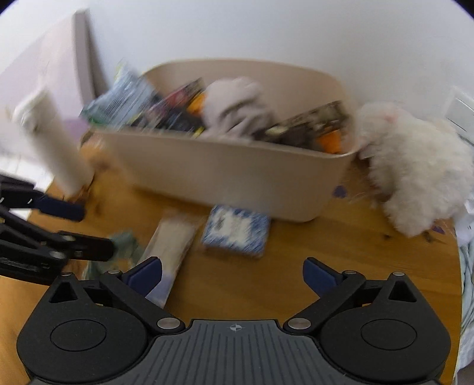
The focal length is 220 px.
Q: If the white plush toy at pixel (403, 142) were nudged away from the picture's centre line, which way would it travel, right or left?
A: right
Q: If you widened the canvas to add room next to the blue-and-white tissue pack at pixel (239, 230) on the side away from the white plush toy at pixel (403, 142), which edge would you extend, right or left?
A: left
